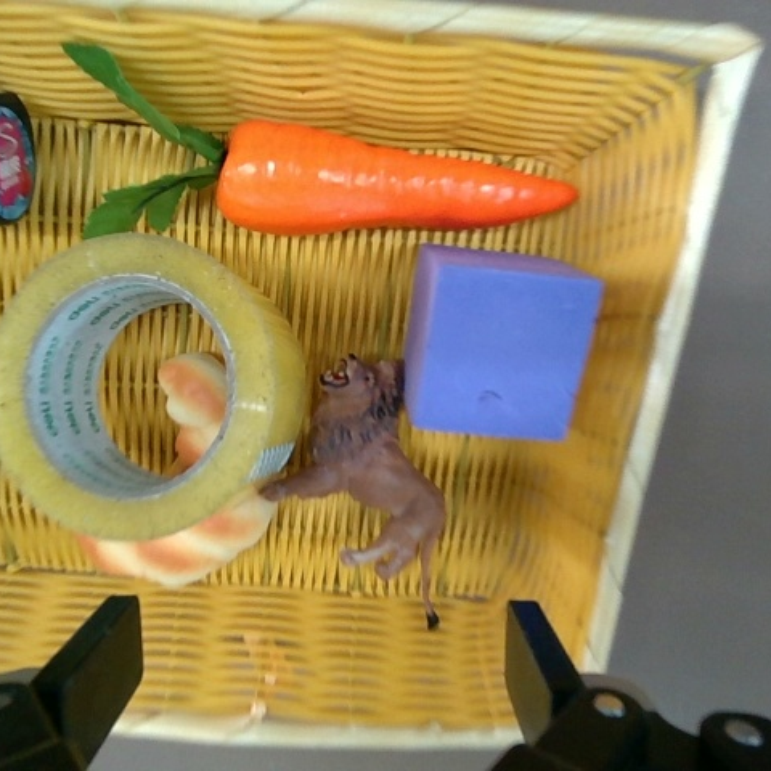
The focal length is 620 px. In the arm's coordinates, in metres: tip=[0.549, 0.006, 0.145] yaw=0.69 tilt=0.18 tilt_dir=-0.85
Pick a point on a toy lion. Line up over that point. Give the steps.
Toy lion: pixel (360, 458)
Going straight down, the gripper lands at: (340, 452)
Gap right in the picture ≈ 0.008 m
Gap up in the picture ≈ -0.003 m
Picture right, in the arm's axes = (cos(yaw), sin(yaw)) = (cos(0.69), sin(0.69)) = (0.771, 0.637)
Picture up, in the arm's axes = (-sin(yaw), cos(yaw)) = (-0.637, 0.771)
Move = gap right × picture right + gap up × picture up = 0.008 × (0.771, 0.637) + (-0.003) × (-0.637, 0.771) = (0.008, 0.003) m
Goal = tip + move = (0.549, 0.006) + (0.008, 0.003) = (0.557, 0.009) m
Length of the move = √(0.008² + 0.003²) = 0.009 m
Lined up to begin with (within 0.02 m)? 0.009 < 0.02, so yes
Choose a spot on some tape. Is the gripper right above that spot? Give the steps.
Tape: pixel (53, 336)
Going straight down, the gripper lands at: (340, 452)
Gap right in the picture ≈ -0.108 m
Gap up in the picture ≈ 0.056 m
Picture right, in the arm's axes = (cos(yaw), sin(yaw)) = (cos(0.69), sin(0.69)) = (0.771, 0.637)
Picture up, in the arm's axes = (-sin(yaw), cos(yaw)) = (-0.637, 0.771)
Move = gap right × picture right + gap up × picture up = -0.108 × (0.771, 0.637) + 0.056 × (-0.637, 0.771) = (-0.119, -0.026) m
Goal = tip + move = (0.549, 0.006) + (-0.119, -0.026) = (0.430, -0.020) m
Length of the move = √((-0.119)² + (-0.026)²) = 0.122 m
Lined up (within 0.02 m)? 0.122 ≥ 0.02, so no
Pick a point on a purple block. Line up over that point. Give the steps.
Purple block: pixel (500, 320)
Going straight down, the gripper lands at: (340, 452)
Gap right in the picture ≈ 0.059 m
Gap up in the picture ≈ 0.063 m
Picture right, in the arm's axes = (cos(yaw), sin(yaw)) = (cos(0.69), sin(0.69)) = (0.771, 0.637)
Picture up, in the arm's axes = (-sin(yaw), cos(yaw)) = (-0.637, 0.771)
Move = gap right × picture right + gap up × picture up = 0.059 × (0.771, 0.637) + 0.063 × (-0.637, 0.771) = (0.005, 0.086) m
Goal = tip + move = (0.549, 0.006) + (0.005, 0.086) = (0.554, 0.092) m
Length of the move = √(0.005² + 0.086²) = 0.086 m
Lined up to begin with (within 0.02 m)? 0.086 ≥ 0.02, so no
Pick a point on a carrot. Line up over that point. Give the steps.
Carrot: pixel (293, 180)
Going straight down, the gripper lands at: (340, 452)
Gap right in the picture ≈ -0.016 m
Gap up in the picture ≈ 0.111 m
Picture right, in the arm's axes = (cos(yaw), sin(yaw)) = (cos(0.69), sin(0.69)) = (0.771, 0.637)
Picture up, in the arm's axes = (-sin(yaw), cos(yaw)) = (-0.637, 0.771)
Move = gap right × picture right + gap up × picture up = -0.016 × (0.771, 0.637) + 0.111 × (-0.637, 0.771) = (-0.083, 0.075) m
Goal = tip + move = (0.549, 0.006) + (-0.083, 0.075) = (0.466, 0.081) m
Length of the move = √((-0.083)² + 0.075²) = 0.112 m
Lined up to begin with (within 0.02 m)? 0.112 ≥ 0.02, so no
